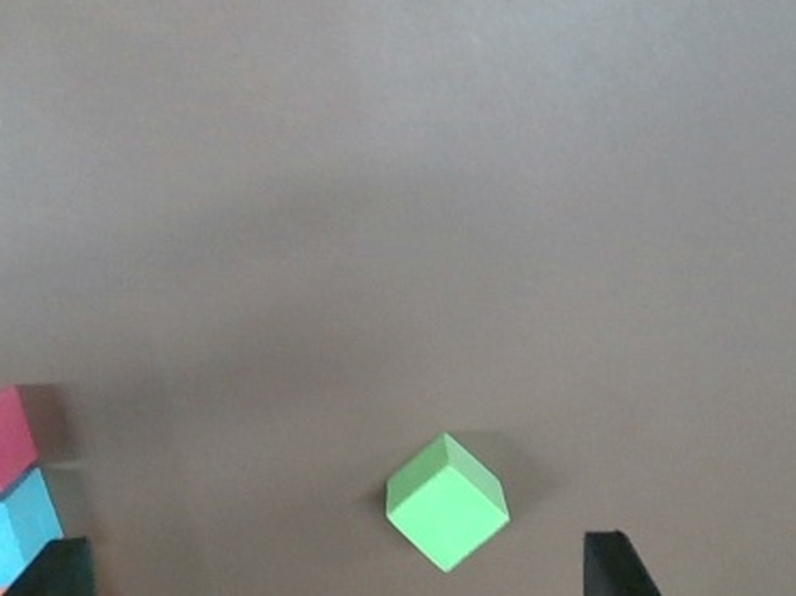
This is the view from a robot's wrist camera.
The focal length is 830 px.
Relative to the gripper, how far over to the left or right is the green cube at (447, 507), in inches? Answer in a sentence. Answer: Compared with the fingertips, the green cube at (447, 507) sits off to the side by 1.9 inches right.
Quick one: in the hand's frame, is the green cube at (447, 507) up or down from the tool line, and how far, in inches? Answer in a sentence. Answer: The up/down move of the end effector in its own frame that lines it up with the green cube at (447, 507) is 6.5 inches down.
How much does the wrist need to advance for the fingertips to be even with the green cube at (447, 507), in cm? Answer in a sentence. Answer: The fingertips would come level with the green cube at (447, 507) after a forward move of 38.4 centimetres.
